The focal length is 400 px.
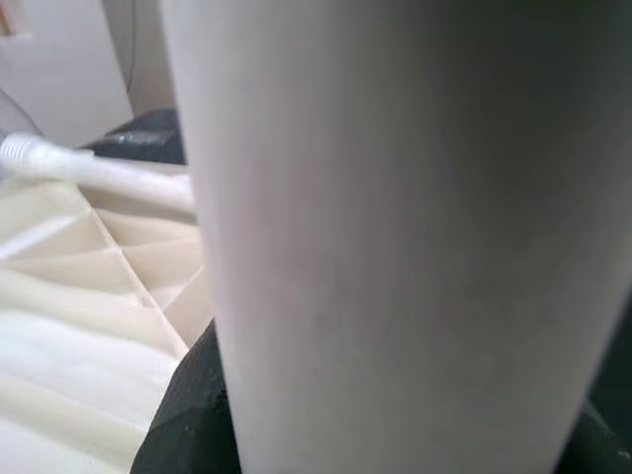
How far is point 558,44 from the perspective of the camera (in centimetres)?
4.1

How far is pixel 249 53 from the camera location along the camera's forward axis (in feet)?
0.147

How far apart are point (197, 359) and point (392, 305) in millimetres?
36

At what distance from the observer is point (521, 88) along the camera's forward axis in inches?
1.65

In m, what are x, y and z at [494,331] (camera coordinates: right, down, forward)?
(0.022, 0.012, 0.050)

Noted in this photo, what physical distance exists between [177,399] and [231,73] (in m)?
0.048

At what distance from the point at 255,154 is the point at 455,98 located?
0.023 metres

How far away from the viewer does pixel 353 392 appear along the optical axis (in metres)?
0.056

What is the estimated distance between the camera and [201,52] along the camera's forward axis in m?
0.048

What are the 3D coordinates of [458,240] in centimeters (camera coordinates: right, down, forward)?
(1.6, 0.1, 4.6)

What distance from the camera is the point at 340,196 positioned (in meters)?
0.046

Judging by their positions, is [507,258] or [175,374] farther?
[175,374]

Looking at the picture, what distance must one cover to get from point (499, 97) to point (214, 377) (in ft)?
0.183

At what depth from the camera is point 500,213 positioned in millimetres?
45

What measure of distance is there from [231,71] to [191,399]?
4.8cm

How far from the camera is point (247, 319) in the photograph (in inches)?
2.30

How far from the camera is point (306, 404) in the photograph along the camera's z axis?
59mm

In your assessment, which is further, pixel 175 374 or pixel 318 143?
pixel 175 374

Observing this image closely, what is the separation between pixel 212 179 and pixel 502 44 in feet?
0.123

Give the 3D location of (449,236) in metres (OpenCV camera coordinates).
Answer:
(0.015, 0.000, 0.046)
